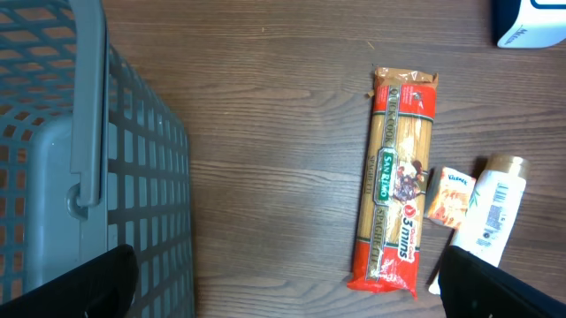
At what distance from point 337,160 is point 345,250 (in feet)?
0.432

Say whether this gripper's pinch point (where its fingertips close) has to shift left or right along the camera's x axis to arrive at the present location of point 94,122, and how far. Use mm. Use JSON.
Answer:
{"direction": "left", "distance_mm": 110}

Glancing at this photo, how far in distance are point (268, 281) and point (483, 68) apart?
45.6cm

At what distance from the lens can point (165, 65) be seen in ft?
1.524

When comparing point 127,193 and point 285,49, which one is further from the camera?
point 285,49

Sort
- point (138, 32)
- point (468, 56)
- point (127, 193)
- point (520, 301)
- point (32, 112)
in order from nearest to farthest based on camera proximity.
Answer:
1. point (520, 301)
2. point (127, 193)
3. point (32, 112)
4. point (468, 56)
5. point (138, 32)

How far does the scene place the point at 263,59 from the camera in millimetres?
456

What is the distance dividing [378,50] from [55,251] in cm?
57.7

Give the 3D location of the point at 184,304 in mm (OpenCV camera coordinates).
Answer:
(-126, 181, 357)

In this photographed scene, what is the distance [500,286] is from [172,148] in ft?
1.135

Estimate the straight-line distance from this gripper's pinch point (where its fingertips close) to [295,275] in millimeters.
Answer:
346

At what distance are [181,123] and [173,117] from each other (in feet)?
0.128

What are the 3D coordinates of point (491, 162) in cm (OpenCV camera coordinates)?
(28.4, 0.3, 39.2)

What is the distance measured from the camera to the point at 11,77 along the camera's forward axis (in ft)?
1.050

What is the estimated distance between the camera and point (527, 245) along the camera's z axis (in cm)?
40.2

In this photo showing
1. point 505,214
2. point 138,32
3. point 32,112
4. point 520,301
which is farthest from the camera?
point 138,32

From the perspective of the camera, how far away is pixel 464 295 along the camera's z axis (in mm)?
79

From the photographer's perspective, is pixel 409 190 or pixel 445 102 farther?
pixel 445 102

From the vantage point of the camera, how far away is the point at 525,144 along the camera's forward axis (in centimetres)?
41.8

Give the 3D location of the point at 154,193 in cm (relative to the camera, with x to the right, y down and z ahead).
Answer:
(-13.0, 3.3, 28.6)

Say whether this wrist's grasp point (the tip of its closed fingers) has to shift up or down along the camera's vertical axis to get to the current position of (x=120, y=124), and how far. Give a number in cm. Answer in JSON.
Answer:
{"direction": "up", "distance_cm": 6.2}

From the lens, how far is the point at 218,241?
426mm

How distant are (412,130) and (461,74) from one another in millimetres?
135

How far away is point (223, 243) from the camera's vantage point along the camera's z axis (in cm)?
42.6

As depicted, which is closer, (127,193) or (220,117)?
(127,193)

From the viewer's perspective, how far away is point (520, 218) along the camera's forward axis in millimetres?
406

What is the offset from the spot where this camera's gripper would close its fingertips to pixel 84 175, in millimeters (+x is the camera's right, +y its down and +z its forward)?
(-114, -25, 68)
